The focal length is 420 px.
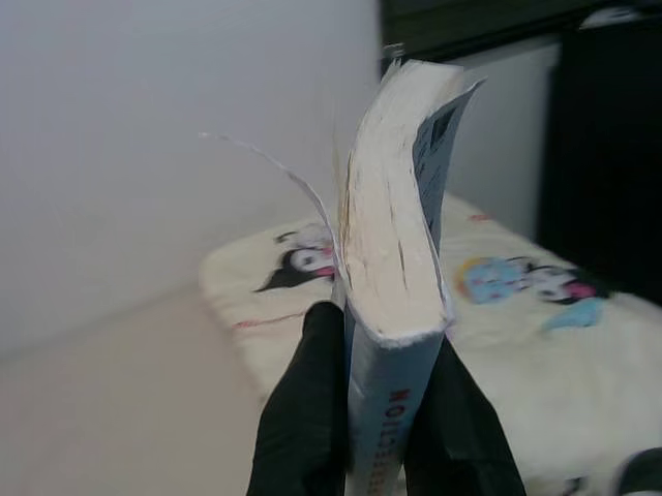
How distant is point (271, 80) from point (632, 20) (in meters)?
0.801

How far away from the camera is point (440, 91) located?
0.106 m

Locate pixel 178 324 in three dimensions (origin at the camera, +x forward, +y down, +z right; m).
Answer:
(0.834, 0.155, -0.308)

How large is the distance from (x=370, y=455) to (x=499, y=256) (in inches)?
31.22

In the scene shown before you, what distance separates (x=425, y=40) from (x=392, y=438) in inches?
39.88

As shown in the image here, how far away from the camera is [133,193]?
0.817 metres

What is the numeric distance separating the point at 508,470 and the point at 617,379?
1.598ft

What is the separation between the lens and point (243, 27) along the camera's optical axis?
80.5cm

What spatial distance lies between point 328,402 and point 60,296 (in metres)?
0.938

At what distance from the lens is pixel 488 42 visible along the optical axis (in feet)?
3.280

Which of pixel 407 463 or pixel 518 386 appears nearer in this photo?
pixel 407 463

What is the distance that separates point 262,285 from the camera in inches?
31.89

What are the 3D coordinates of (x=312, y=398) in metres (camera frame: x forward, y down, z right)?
(0.068, 0.024, -0.003)

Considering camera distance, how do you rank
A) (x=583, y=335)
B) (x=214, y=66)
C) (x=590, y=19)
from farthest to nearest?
(x=590, y=19)
(x=214, y=66)
(x=583, y=335)

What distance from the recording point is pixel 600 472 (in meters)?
0.391

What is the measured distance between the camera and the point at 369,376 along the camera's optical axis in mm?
63

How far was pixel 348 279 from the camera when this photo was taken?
6.5 cm

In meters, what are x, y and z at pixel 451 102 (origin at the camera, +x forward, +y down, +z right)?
(0.113, -0.039, 0.031)

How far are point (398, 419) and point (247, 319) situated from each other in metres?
0.703

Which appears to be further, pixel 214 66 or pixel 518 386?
pixel 214 66

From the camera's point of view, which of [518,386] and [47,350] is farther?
[47,350]

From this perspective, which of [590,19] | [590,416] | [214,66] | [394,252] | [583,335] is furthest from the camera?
[590,19]

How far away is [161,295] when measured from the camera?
2.990ft
